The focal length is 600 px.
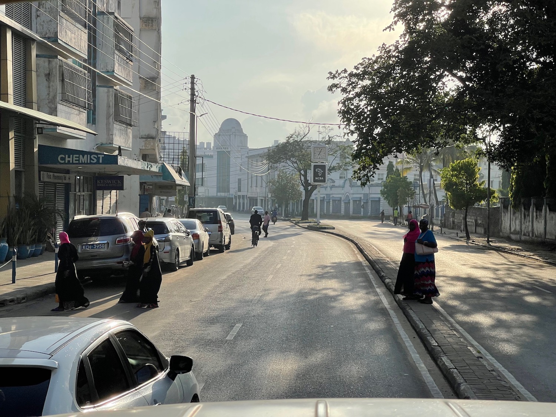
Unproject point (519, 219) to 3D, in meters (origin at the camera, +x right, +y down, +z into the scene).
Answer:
(14.84, 0.66, 36.88)

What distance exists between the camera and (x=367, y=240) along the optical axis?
119ft

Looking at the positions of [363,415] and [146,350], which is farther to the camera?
[146,350]

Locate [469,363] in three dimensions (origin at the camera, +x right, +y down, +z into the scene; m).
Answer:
(2.35, 1.90, 7.39)

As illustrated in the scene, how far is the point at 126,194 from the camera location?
3828cm

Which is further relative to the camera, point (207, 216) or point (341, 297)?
point (207, 216)

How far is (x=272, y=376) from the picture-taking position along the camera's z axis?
23.0 feet

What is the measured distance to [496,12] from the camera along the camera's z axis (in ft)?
76.8

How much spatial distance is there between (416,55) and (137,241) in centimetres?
1494

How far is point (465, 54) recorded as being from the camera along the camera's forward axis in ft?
72.8

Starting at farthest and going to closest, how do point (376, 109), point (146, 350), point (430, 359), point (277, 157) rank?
point (277, 157) → point (376, 109) → point (430, 359) → point (146, 350)

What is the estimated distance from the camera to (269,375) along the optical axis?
710 centimetres

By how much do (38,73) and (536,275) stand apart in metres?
19.6

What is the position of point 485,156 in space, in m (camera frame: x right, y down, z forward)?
(10.42, -2.58, 30.14)

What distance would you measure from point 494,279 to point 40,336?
1621 centimetres

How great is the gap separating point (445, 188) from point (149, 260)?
1272 inches

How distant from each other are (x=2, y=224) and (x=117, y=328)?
59.5 ft

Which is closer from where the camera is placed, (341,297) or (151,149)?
(341,297)

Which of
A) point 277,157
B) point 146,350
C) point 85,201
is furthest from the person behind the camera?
point 277,157

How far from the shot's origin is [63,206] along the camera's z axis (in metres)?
27.2

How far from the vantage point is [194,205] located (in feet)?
136

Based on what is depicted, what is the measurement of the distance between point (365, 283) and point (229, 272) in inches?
179

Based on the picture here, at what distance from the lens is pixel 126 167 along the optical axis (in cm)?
2652
